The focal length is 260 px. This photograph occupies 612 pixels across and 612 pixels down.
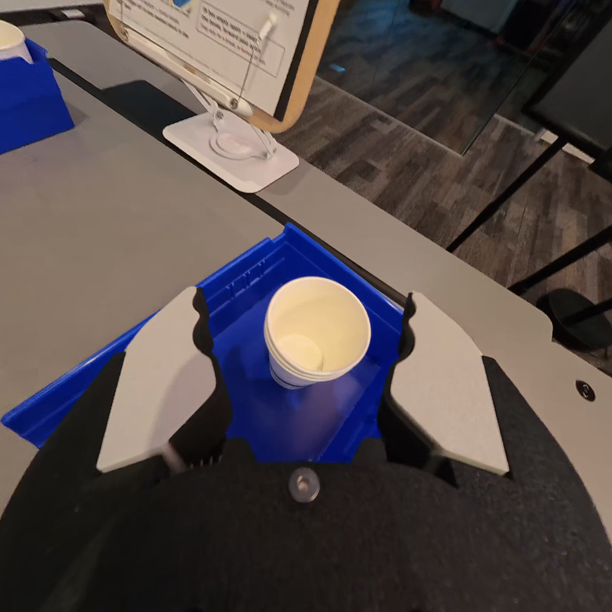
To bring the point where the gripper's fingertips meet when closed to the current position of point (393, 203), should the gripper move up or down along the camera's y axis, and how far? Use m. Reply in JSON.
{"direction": "up", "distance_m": 0.674}

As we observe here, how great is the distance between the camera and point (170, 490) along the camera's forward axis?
0.155 feet

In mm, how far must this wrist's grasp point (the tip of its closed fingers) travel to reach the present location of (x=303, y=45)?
305

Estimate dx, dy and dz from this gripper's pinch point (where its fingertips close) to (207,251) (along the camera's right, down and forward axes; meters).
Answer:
(-0.144, -0.070, 0.235)

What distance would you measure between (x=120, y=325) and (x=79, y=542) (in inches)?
12.50

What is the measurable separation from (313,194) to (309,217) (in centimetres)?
6.5

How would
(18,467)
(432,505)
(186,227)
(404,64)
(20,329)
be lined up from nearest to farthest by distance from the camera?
(432,505) < (18,467) < (20,329) < (186,227) < (404,64)

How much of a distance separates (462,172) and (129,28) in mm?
2448

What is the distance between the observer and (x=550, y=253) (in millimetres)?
1798

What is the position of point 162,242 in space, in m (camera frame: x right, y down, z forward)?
(-0.206, -0.091, 0.369)

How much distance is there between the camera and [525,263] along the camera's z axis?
5.529ft

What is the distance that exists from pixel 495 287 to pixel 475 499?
528mm

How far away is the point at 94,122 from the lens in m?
0.456

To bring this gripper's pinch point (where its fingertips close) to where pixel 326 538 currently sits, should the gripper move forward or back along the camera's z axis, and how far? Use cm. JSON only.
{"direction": "back", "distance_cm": 10.1}

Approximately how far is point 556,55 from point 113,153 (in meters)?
6.276

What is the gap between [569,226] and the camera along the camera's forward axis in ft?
6.691

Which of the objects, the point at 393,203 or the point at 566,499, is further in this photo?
the point at 393,203

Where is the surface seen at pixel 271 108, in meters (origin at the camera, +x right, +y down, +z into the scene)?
(-0.043, -0.244, 0.317)

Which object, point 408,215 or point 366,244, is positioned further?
point 408,215

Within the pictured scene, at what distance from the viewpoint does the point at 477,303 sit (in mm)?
440

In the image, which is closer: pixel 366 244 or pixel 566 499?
pixel 566 499

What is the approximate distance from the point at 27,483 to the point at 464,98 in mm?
4249

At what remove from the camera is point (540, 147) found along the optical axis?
106.56 inches

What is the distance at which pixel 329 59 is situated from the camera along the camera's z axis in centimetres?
272.8

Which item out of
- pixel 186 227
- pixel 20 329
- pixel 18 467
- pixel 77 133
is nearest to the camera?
pixel 18 467

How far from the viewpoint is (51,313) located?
29.5 cm

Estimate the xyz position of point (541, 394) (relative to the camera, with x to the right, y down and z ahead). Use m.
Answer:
(0.352, 0.132, 0.384)
